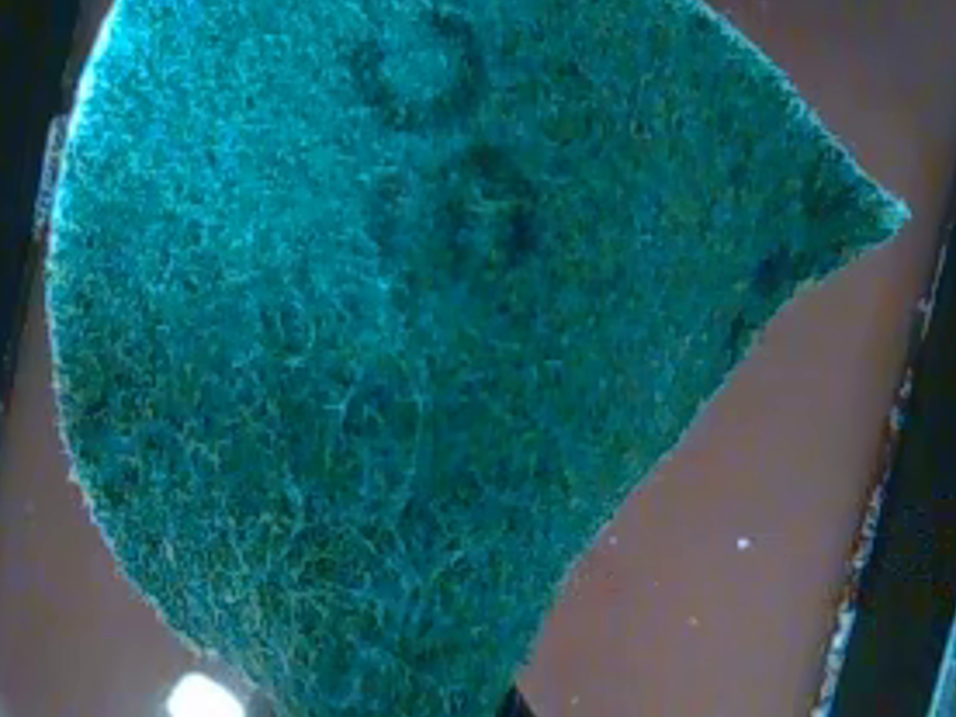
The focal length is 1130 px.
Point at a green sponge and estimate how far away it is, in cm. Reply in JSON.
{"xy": [458, 195], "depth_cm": 7.5}
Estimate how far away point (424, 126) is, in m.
0.076
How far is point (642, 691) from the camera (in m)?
0.223
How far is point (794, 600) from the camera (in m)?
0.219
